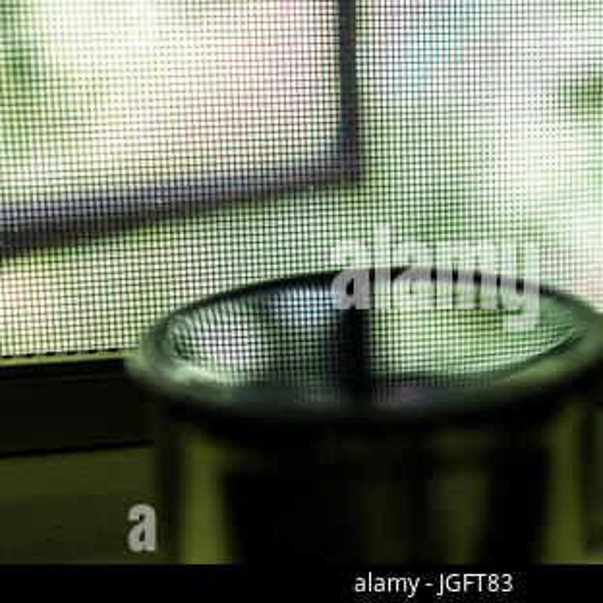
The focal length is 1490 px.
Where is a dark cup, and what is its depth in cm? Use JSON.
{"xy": [373, 426], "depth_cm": 21.1}
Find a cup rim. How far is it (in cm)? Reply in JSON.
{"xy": [459, 404], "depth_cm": 21.4}
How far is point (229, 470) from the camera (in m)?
0.217
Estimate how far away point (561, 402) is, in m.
0.222
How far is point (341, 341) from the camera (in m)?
0.271
